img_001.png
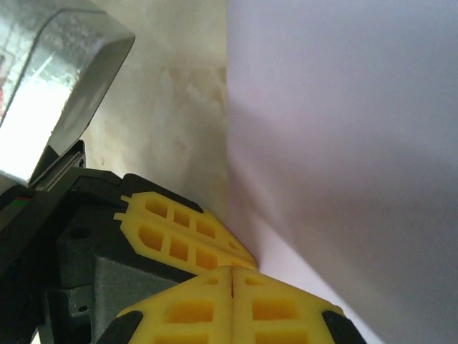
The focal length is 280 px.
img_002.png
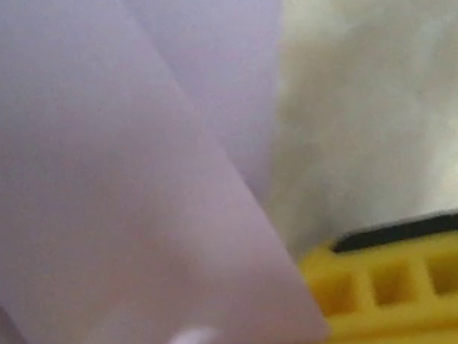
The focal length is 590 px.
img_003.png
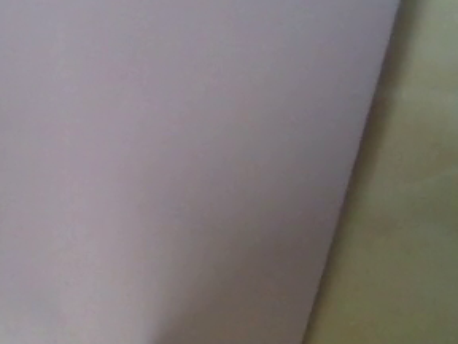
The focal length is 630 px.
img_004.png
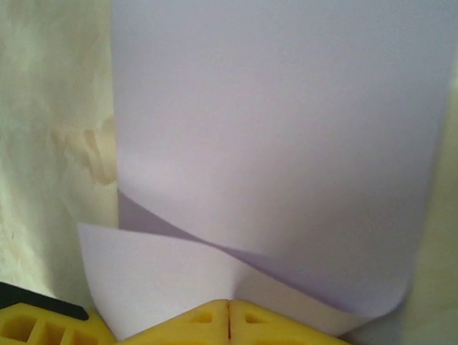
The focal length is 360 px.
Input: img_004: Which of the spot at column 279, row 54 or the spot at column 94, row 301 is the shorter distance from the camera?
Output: The spot at column 279, row 54 sits closer.
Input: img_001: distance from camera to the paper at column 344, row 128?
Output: 0.093 meters or so.
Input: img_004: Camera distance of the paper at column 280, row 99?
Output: Close to 0.078 meters.
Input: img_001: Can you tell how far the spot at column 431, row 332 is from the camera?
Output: Looks like 0.085 meters.
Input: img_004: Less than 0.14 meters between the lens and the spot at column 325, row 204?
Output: Yes
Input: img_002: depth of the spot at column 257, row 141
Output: It's about 0.109 meters away.
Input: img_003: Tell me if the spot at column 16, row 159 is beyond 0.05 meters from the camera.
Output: Yes
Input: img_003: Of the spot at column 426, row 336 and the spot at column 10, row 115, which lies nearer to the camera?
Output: The spot at column 426, row 336 is closer to the camera.
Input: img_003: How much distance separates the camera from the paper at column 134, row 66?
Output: 0.087 meters from the camera.
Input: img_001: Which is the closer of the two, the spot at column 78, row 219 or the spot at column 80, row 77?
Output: The spot at column 80, row 77 is closer.
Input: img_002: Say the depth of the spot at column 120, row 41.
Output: Looks like 0.071 meters.
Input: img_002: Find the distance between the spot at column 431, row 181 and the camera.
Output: 0.182 meters from the camera.
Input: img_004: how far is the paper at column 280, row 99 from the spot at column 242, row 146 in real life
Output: It's about 0.015 meters.
